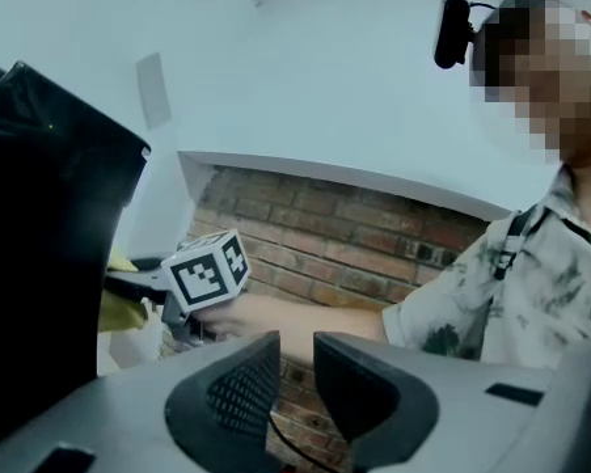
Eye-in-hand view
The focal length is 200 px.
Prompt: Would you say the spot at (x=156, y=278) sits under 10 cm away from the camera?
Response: no

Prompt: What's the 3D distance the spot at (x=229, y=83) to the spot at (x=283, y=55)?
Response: I get 18.0 cm.

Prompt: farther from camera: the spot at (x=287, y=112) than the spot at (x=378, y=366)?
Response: yes

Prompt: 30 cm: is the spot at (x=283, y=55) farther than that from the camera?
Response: yes

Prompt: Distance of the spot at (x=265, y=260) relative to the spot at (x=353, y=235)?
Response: Approximately 25.9 cm.

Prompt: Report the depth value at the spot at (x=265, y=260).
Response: Roughly 56.9 cm.

